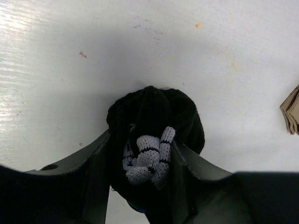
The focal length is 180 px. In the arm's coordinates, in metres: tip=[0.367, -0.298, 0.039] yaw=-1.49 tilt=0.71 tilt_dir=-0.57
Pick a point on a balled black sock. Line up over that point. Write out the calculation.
Balled black sock: at (154, 109)
Spot straight below the gripper: (141, 134)
Error right in the picture: about 0.002 m
Error up in the picture: about 0.026 m
Picture right, in the arm's axes = (cos(yaw), sin(yaw)) = (cos(-1.49), sin(-1.49)) = (0.081, -0.997)
Picture up, in the arm's axes = (-sin(yaw), cos(yaw)) = (0.997, 0.081)
Move = error right * picture right + error up * picture up = 0.002 * (0.081, -0.997) + 0.026 * (0.997, 0.081) = (0.026, 0.000) m
Target = tip + move = (0.367, -0.298) + (0.026, 0.000) = (0.393, -0.298) m
Length of the move = sqrt(0.026^2 + 0.000^2) = 0.026 m
Lined up before the move (within 0.02 m)? 0.026 >= 0.02, so no
